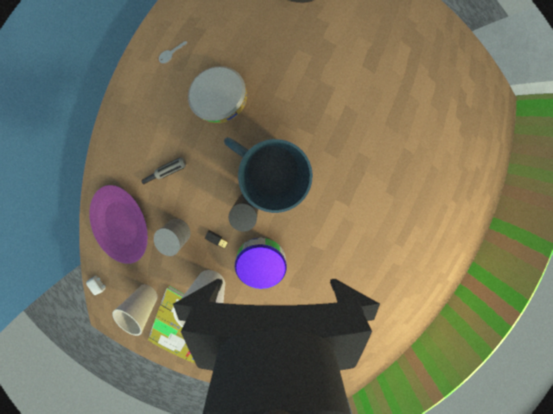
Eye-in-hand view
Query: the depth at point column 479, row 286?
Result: About 34.2 cm.
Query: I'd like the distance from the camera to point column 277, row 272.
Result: About 31.6 cm.
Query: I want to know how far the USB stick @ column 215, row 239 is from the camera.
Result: About 32.3 cm.
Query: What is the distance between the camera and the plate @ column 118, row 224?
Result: About 31.5 cm.
